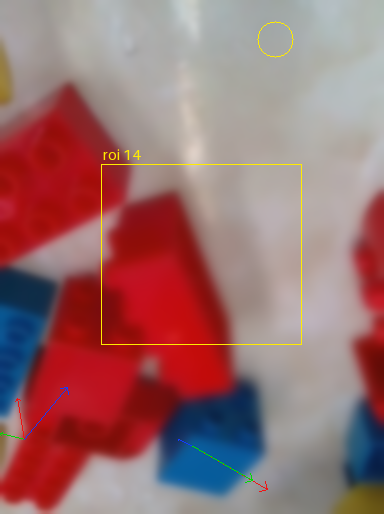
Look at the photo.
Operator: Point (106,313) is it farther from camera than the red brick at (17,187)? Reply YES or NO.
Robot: YES
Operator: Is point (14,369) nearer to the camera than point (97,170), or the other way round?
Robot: point (97,170)
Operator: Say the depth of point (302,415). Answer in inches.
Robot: 9.4
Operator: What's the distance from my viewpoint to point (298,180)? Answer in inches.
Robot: 6.4
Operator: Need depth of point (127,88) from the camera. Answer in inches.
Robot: 5.6
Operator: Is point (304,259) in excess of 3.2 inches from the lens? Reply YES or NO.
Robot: YES
